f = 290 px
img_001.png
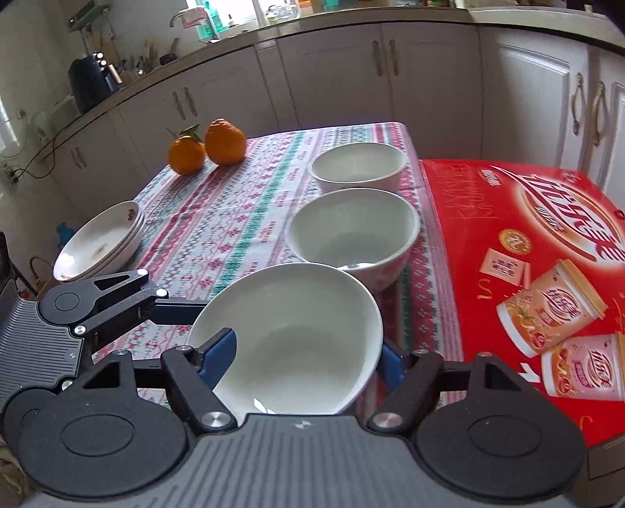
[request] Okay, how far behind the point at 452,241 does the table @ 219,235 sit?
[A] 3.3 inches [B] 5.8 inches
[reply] [A] 3.3 inches
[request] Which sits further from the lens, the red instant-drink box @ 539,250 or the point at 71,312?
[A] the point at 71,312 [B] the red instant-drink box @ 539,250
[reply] [B] the red instant-drink box @ 539,250
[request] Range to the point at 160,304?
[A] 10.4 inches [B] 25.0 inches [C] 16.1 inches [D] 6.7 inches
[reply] [D] 6.7 inches
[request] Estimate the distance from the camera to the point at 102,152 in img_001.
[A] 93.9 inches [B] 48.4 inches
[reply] [B] 48.4 inches
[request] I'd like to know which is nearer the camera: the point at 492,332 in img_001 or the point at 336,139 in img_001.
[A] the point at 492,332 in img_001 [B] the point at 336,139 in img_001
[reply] [A] the point at 492,332 in img_001
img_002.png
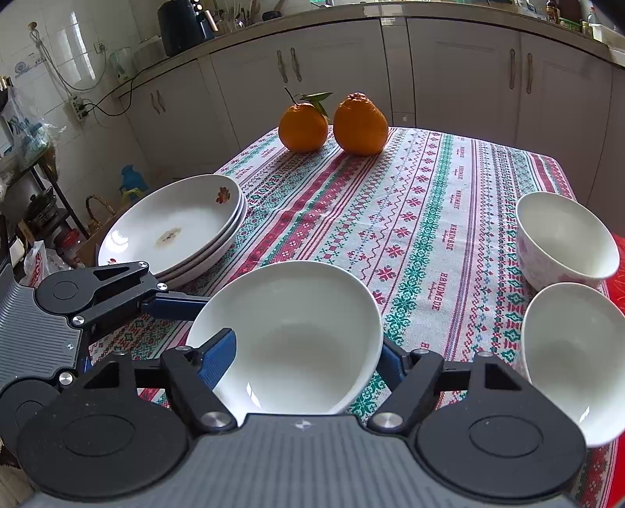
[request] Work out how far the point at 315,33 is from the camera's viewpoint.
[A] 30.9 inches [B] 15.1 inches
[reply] [A] 30.9 inches
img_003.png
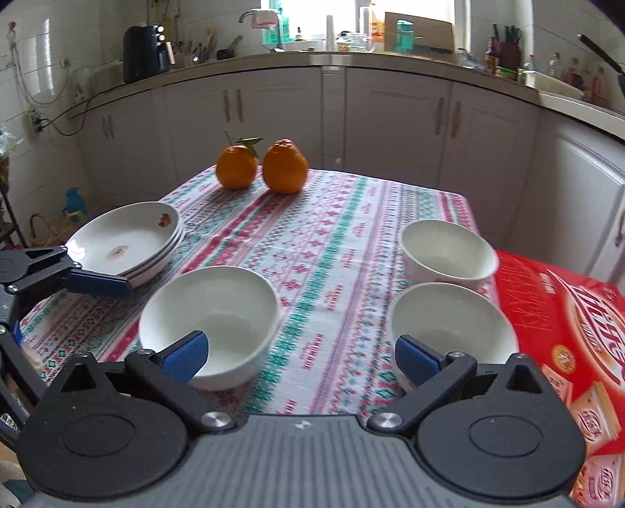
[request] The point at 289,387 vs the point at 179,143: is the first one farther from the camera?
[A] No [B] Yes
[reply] [A] No
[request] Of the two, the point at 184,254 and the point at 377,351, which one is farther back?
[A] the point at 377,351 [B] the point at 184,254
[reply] [B] the point at 184,254
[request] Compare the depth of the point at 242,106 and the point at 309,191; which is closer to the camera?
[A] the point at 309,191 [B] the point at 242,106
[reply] [A] the point at 309,191
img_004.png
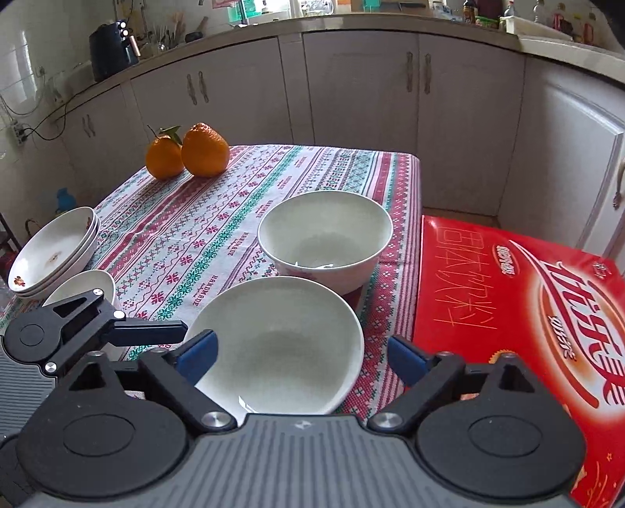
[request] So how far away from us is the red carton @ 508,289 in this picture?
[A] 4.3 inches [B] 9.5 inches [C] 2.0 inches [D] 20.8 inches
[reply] [B] 9.5 inches
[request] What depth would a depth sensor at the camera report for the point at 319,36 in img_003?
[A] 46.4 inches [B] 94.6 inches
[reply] [A] 46.4 inches
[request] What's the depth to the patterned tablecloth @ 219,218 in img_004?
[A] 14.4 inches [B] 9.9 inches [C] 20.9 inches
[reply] [A] 14.4 inches
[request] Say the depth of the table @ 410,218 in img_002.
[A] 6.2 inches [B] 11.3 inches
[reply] [B] 11.3 inches
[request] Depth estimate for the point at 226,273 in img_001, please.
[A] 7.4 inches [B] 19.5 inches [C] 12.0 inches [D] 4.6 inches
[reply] [C] 12.0 inches
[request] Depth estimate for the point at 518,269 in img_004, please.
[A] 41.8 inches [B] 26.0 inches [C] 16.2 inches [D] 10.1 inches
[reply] [D] 10.1 inches
